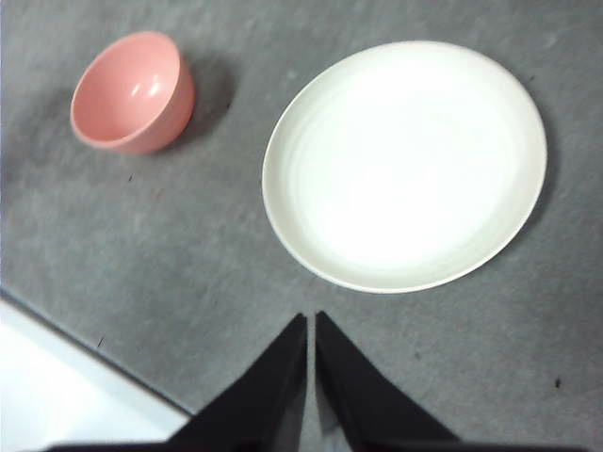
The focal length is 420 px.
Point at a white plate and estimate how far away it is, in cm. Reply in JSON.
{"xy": [405, 160], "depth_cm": 32.6}
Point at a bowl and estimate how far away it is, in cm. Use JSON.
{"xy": [133, 101], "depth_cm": 42.7}
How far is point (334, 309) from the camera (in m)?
0.311
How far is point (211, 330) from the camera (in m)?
0.335
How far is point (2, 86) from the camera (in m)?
0.538
